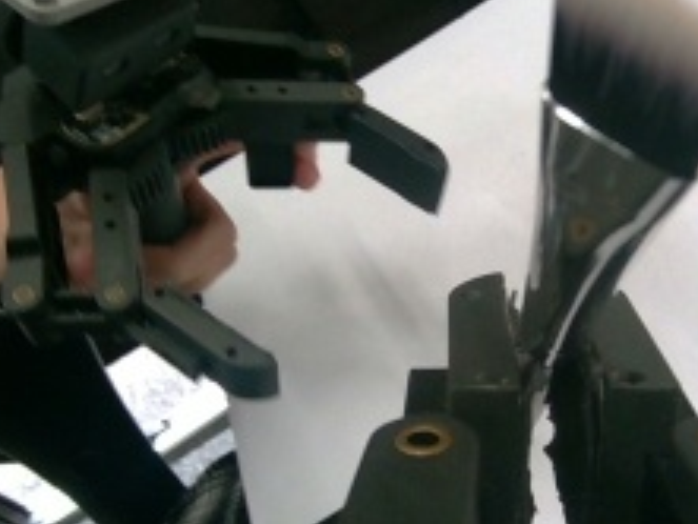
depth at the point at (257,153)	25 cm.
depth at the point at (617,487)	7 cm.
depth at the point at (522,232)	33 cm.
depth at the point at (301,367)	34 cm.
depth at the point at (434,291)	33 cm.
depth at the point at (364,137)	24 cm.
